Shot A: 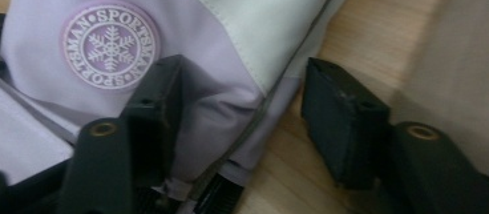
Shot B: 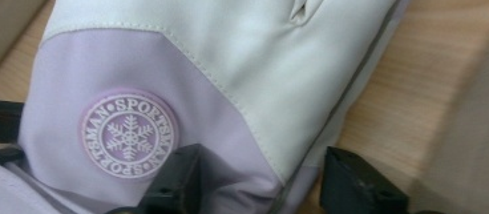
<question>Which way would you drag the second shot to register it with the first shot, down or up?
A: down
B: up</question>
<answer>B: up</answer>
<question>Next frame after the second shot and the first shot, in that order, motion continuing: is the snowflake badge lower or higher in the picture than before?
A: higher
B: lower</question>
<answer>A: higher</answer>
